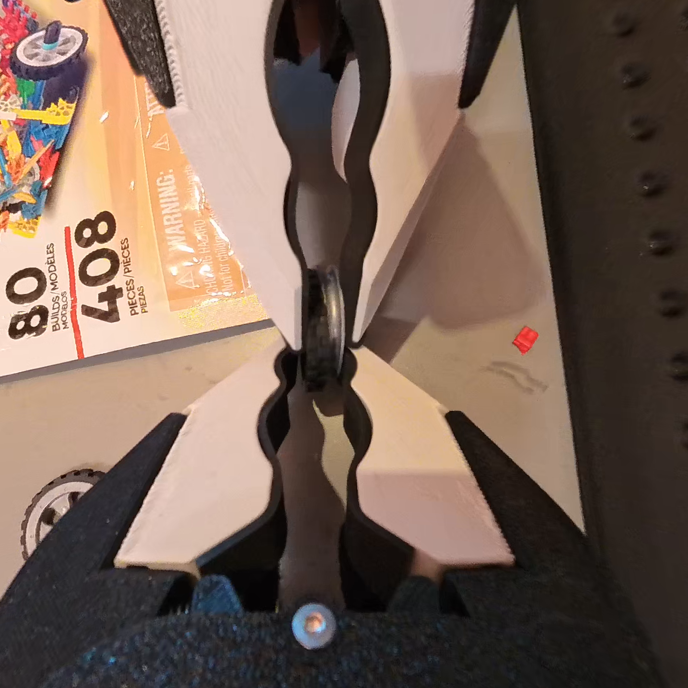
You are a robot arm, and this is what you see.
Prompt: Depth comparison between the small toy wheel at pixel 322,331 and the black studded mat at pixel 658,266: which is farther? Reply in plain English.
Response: My answer is the black studded mat.

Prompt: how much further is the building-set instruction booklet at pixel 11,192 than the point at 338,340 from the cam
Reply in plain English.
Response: By about 5.9 cm.

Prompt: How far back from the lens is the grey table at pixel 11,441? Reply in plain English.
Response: The camera is 15.3 cm from the grey table at pixel 11,441.

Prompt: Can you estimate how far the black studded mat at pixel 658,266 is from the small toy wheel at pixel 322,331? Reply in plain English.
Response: About 11.8 cm, straight-line.

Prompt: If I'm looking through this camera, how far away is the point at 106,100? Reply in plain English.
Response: About 17.7 cm from the camera.

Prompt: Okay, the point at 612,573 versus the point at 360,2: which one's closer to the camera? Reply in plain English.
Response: The point at 360,2 is the nearer one.

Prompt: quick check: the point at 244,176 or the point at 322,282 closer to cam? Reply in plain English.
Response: The point at 244,176 is in front.

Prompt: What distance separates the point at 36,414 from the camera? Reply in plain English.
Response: It's roughly 15.6 cm from the lens.

